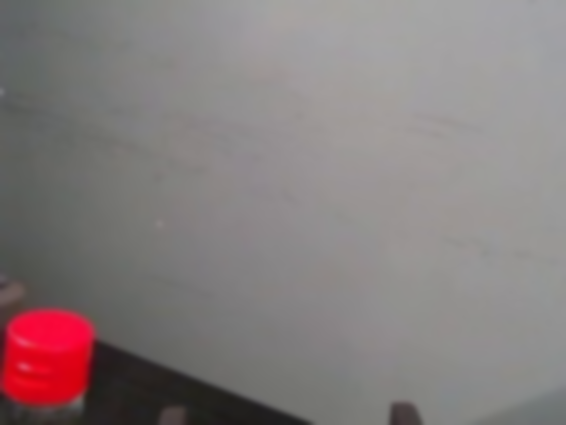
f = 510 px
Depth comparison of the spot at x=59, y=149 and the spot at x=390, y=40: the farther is the spot at x=59, y=149.
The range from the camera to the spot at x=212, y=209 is 29.6 inches.
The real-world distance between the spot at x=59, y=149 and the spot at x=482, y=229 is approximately 25.3 inches.
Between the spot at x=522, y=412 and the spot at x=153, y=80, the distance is 27.7 inches.
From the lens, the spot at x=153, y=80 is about 29.0 inches away.
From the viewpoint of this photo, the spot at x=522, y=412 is 27.7 inches away.
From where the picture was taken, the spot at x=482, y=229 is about 26.6 inches away.
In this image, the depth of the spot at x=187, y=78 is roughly 28.6 inches.
